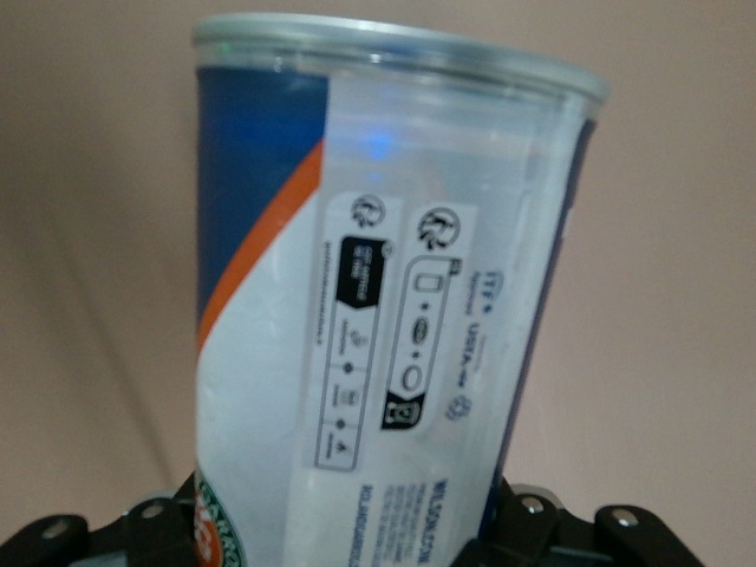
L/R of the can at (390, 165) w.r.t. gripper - right
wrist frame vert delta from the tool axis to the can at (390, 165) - up: 9 cm
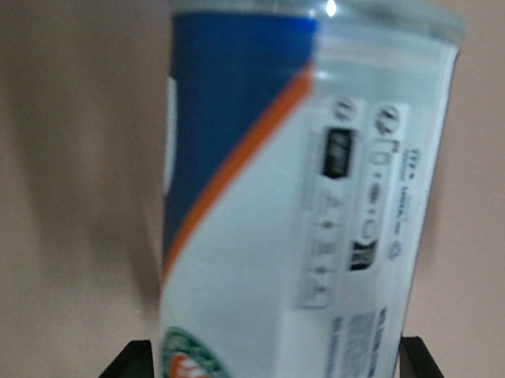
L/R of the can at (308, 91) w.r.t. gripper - right
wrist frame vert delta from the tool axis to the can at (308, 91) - up: 9 cm
